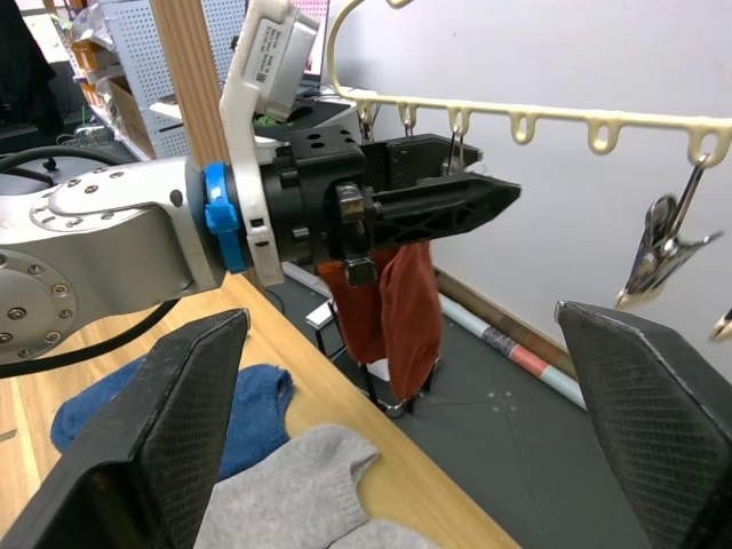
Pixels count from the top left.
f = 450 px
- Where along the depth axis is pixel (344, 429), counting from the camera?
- 35.9 cm
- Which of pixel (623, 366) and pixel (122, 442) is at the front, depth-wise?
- pixel (122, 442)
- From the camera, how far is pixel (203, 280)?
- 20.0 cm
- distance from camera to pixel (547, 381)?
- 122.3 cm
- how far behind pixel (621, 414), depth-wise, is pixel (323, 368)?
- 33.6 cm
